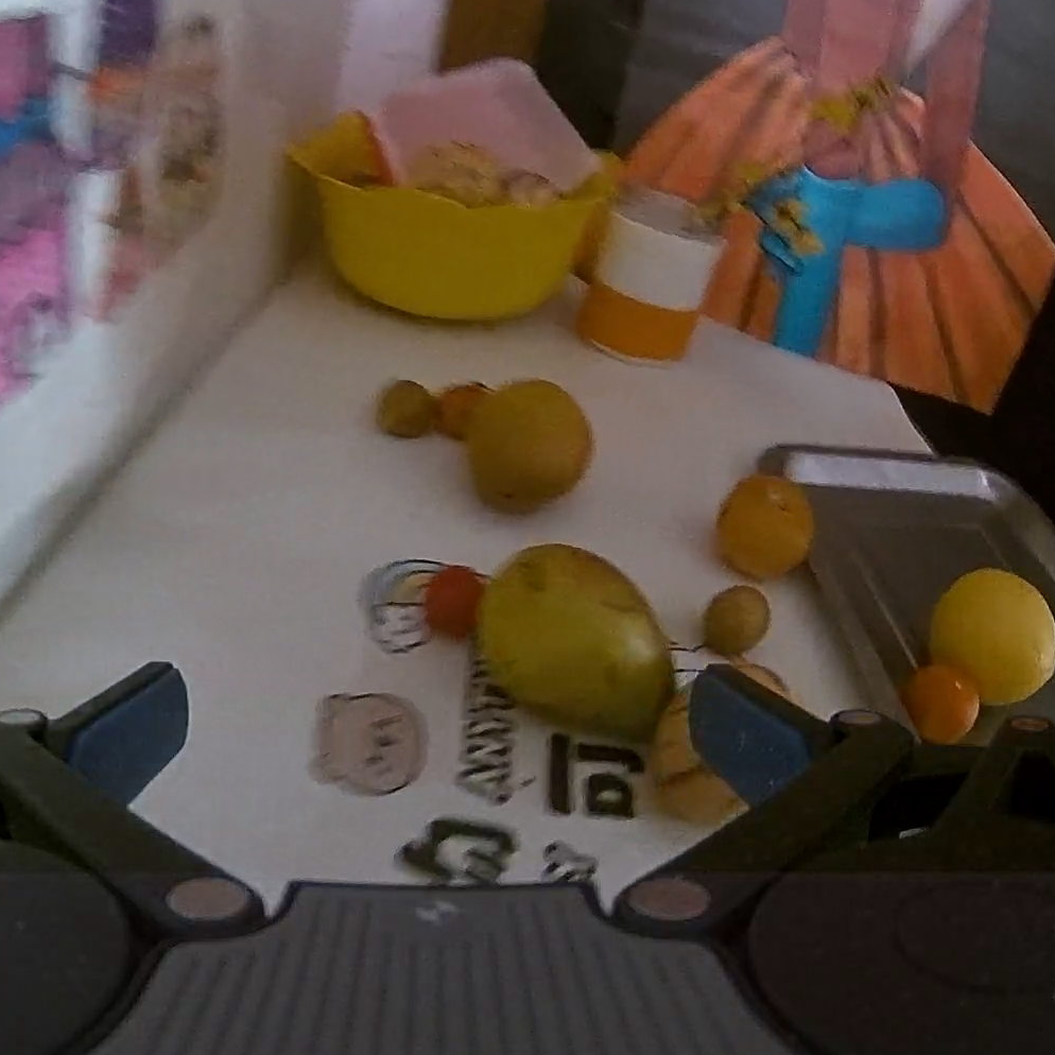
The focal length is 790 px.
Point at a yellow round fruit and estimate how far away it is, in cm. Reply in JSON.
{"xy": [995, 632], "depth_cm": 25.6}
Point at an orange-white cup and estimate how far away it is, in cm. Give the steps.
Pixel: (653, 267)
Endpoints: (595, 260), (704, 295)
Size in the image = √((704 − 595)² + (295 − 260)²) = 114 px
Actual size ≈ 7.5 cm
Distance = focal length × actual size / size in the image = 790 × 7.5 / 114 = 52.0 cm
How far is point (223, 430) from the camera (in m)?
0.36
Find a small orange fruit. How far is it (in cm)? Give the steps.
Pixel: (452, 593)
Endpoints: (444, 636), (459, 566)
Size in the image = √((459 − 444)² + (636 − 566)²) = 72 px
Actual size ≈ 2.5 cm
Distance = focal length × actual size / size in the image = 790 × 2.5 / 72 = 27.4 cm
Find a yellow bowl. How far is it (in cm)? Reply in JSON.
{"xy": [422, 253], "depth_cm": 44.8}
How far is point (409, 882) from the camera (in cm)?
19.3
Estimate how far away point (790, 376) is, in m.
0.55
